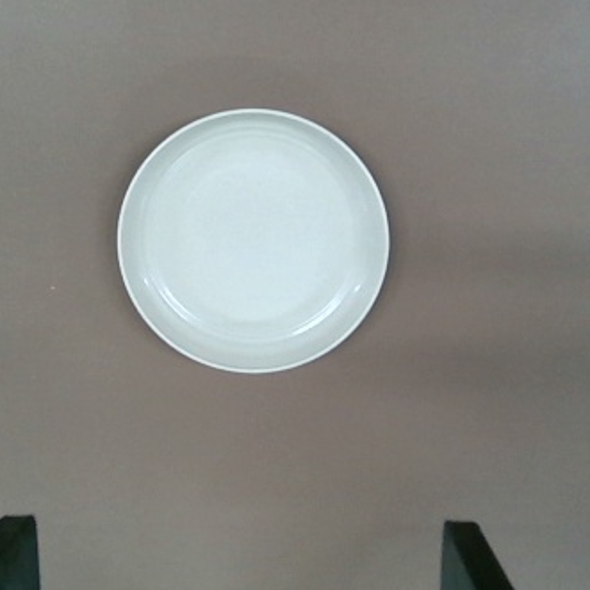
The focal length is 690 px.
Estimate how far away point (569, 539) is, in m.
0.614
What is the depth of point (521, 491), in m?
0.598
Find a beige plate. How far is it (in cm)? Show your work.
Pixel: (254, 241)
Edges: (118, 241), (389, 241)
Apparent size = 389 − 118 = 271 px
Actual size ≈ 19.8 cm
Depth = focal length × actual size ÷ apparent size = 690 × 19.8 ÷ 271 = 50.4 cm
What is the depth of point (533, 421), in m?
0.579
